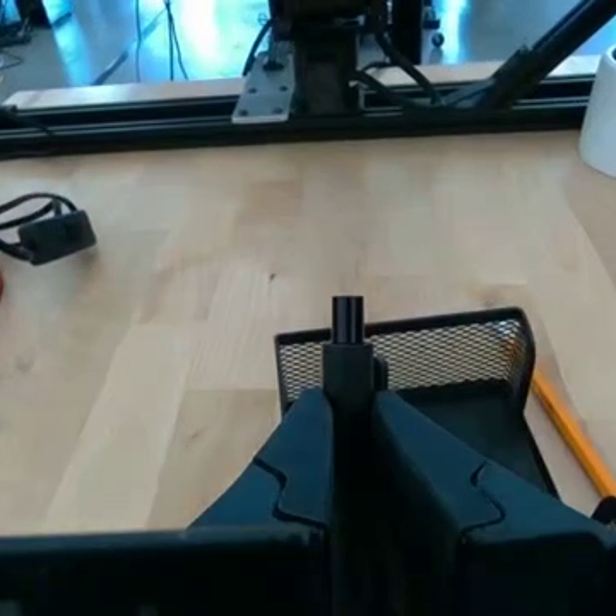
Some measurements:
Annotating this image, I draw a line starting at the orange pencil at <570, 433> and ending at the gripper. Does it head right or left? Left.
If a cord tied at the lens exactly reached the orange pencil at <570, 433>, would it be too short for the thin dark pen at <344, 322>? No.
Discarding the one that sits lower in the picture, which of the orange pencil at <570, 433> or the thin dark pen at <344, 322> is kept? The thin dark pen.
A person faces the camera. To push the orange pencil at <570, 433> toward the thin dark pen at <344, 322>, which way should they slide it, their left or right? Right.
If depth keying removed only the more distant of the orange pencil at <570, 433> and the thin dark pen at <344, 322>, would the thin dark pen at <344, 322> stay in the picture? Yes.
